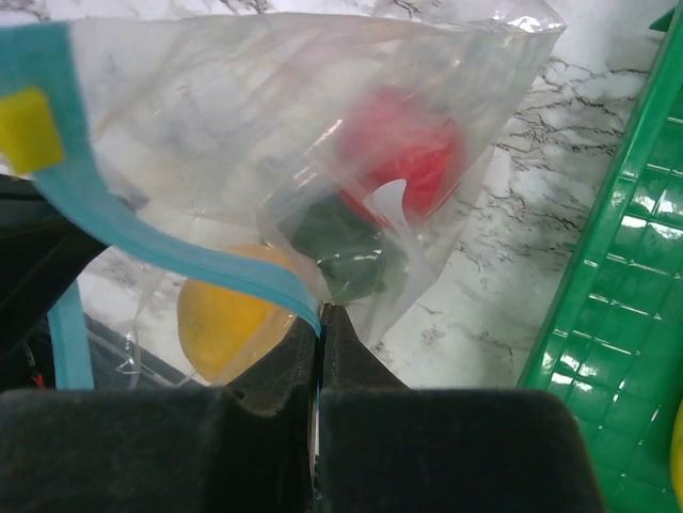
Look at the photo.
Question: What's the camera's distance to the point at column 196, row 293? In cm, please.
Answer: 19.0 cm

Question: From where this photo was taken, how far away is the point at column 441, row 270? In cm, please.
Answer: 28.9 cm

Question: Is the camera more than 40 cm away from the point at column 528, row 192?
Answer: no

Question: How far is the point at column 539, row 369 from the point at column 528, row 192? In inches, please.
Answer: 4.3 in

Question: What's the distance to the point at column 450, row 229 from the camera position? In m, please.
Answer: 0.281 m

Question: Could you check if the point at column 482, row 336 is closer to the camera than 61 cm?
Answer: yes

